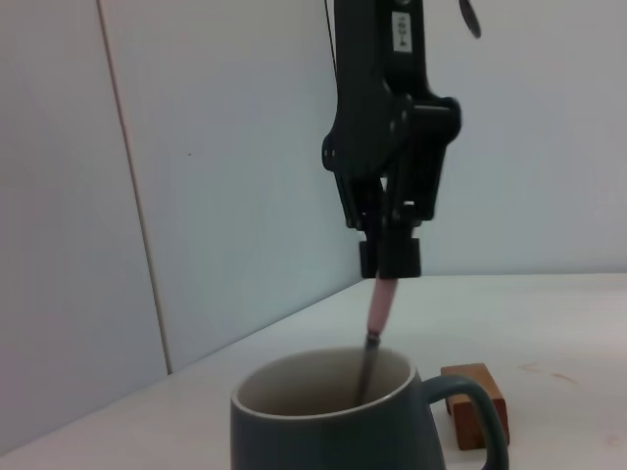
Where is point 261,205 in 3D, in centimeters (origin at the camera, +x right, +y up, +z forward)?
(-5.5, 3.9, 70.7)

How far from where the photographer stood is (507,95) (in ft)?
2.362

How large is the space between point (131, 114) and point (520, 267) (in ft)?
1.648

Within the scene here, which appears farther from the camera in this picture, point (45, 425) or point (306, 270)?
point (306, 270)

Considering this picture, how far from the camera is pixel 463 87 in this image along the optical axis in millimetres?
748

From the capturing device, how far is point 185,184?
0.611m

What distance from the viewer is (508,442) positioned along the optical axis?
34.9cm

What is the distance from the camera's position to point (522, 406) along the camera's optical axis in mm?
396

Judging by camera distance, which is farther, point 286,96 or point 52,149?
point 286,96

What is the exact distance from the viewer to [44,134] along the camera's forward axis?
1.609 ft

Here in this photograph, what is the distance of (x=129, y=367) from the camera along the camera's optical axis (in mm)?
556

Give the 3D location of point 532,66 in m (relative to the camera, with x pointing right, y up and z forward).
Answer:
(0.261, 0.199, 0.697)

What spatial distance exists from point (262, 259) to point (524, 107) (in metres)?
0.360

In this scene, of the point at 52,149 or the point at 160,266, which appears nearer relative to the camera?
the point at 52,149

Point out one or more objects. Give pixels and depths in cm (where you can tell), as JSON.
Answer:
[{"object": "spoon", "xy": [381, 306]}, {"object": "cup", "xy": [333, 426], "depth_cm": 20.7}]

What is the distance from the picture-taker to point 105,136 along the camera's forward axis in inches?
21.10

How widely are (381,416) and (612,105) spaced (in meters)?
0.581

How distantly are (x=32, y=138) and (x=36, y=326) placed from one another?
0.151 meters
